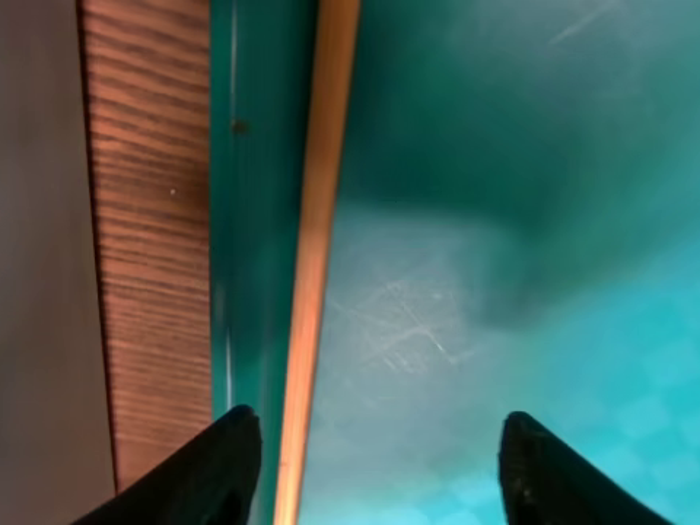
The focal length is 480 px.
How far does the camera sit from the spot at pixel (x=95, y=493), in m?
0.146
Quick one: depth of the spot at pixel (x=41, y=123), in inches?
3.8
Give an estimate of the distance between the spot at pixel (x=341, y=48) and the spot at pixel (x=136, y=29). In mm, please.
38
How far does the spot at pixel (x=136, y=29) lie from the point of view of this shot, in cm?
8.9
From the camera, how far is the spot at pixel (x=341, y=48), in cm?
8.7
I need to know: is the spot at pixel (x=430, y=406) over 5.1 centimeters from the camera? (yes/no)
Yes.
